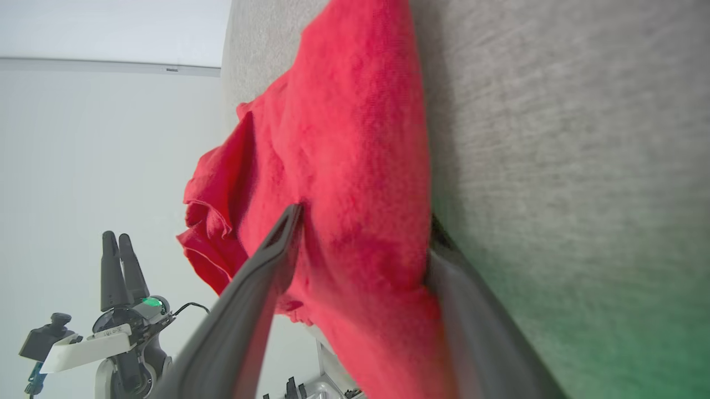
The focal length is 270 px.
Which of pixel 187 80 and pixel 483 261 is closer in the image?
pixel 483 261

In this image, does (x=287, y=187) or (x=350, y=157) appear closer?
(x=350, y=157)

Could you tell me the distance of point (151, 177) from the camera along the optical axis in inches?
32.87

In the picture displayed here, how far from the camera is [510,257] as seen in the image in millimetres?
75

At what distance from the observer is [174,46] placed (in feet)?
2.518

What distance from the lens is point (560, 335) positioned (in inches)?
2.69

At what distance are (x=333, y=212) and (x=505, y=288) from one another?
0.057 metres

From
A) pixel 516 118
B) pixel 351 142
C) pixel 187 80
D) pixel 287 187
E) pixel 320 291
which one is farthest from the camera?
pixel 187 80

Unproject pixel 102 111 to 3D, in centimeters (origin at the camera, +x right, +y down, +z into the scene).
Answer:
(-77.4, -25.9, 79.8)

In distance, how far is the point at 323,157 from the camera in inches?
3.87

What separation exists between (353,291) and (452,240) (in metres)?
0.037

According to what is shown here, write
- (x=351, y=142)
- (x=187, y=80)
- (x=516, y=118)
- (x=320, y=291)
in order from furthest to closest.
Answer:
(x=187, y=80) > (x=320, y=291) > (x=351, y=142) > (x=516, y=118)

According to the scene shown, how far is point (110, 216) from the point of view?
29.56 inches

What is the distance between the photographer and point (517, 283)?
0.075m

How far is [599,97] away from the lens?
0.169 ft

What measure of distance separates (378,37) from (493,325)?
0.080 m

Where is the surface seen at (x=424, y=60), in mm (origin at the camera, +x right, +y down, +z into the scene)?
(21, -41, 82)

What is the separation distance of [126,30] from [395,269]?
95.7cm

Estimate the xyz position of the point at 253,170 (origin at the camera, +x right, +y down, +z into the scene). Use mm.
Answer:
(-63, -16, 171)

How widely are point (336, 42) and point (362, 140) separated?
0.115 feet

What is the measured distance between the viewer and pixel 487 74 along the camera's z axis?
0.223 feet

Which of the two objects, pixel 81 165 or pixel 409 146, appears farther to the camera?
pixel 81 165

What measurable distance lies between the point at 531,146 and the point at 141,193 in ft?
3.281
